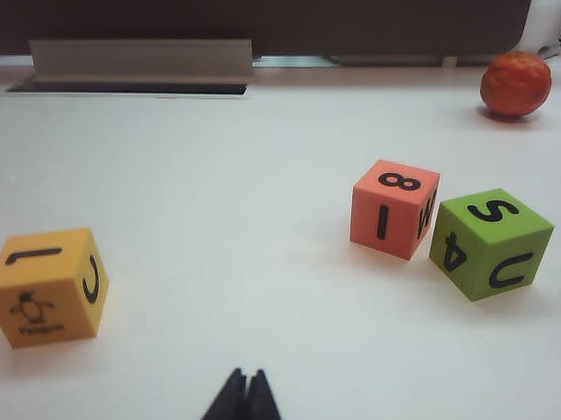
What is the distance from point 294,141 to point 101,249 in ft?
0.815

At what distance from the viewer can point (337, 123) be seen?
1.798 ft

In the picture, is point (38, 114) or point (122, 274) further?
point (38, 114)

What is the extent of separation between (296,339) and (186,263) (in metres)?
0.112

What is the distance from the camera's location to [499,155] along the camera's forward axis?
462 millimetres

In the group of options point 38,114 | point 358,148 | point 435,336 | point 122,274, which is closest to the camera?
point 435,336

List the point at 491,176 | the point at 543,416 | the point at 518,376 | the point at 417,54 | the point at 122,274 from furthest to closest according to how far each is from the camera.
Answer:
the point at 417,54
the point at 491,176
the point at 122,274
the point at 518,376
the point at 543,416

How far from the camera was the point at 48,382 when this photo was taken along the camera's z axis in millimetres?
254

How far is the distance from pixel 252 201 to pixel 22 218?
20.3 centimetres

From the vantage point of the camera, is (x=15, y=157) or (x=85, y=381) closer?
(x=85, y=381)

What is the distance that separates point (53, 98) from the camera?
656 mm

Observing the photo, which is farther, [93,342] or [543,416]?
[93,342]

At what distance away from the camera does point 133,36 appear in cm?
74.3

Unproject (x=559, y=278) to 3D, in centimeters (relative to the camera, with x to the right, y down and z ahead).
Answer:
(19.7, 4.9, 30.7)

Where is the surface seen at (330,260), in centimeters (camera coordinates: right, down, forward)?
(3.8, 3.8, 33.3)

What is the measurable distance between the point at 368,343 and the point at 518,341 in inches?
3.58

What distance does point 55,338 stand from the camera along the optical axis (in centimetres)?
27.5

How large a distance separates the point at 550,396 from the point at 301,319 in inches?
5.70

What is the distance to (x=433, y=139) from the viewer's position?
499 mm

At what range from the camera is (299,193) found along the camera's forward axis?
0.413m

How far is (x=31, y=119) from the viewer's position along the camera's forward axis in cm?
59.2

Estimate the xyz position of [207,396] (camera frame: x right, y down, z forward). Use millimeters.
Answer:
(-40, 102, 242)

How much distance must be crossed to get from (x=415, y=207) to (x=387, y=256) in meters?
0.049
